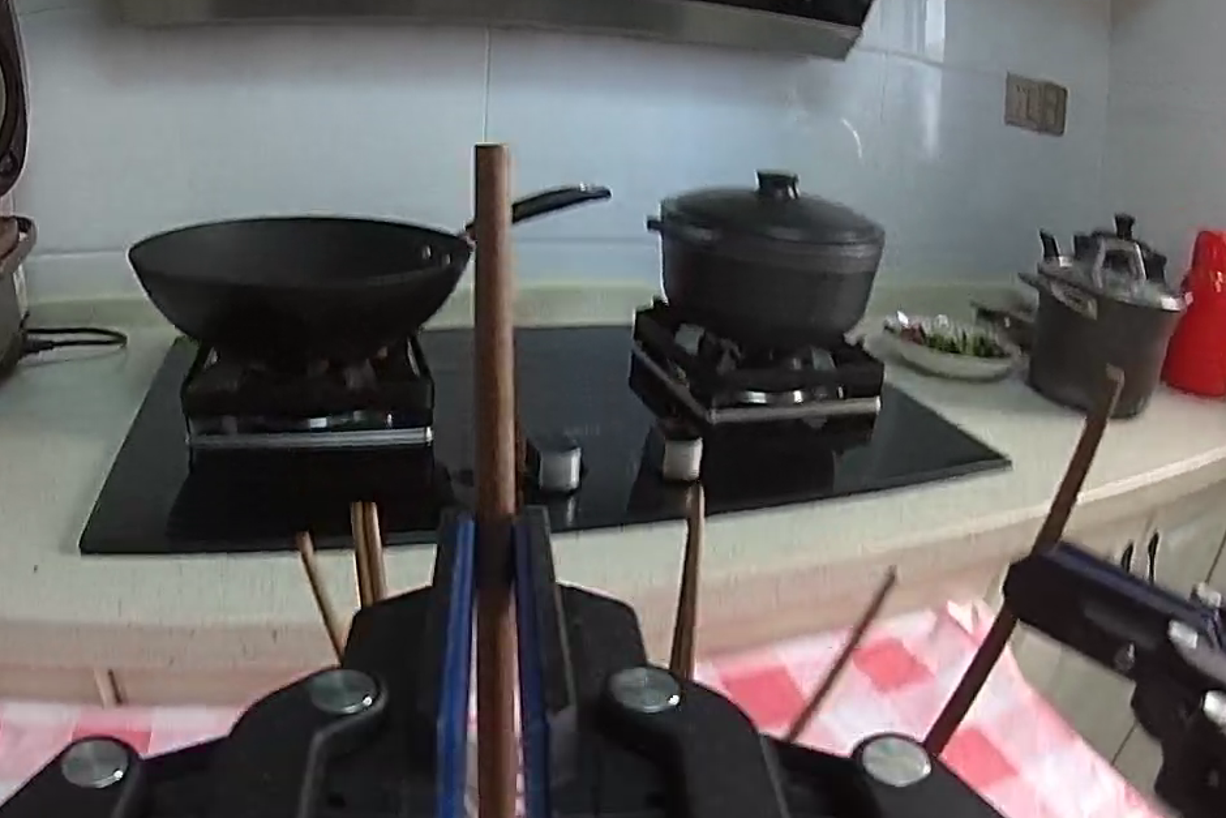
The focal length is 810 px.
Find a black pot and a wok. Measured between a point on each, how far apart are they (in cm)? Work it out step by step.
Black pot: pixel (770, 265), depth ≈ 69.6 cm
Wok: pixel (277, 288), depth ≈ 57.5 cm
Difference in the image plane ≈ 40.8 cm
Depth difference = 69.6 − 57.5 = 12.1 cm
Straight-line distance = √(difference in the image plane² + depth difference²) = √(40.8² + 12.1²) = 42.6 cm
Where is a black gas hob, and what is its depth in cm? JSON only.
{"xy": [168, 501], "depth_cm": 55.1}
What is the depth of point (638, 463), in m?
0.651
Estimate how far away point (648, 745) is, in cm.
7.3
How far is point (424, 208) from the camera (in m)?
0.998
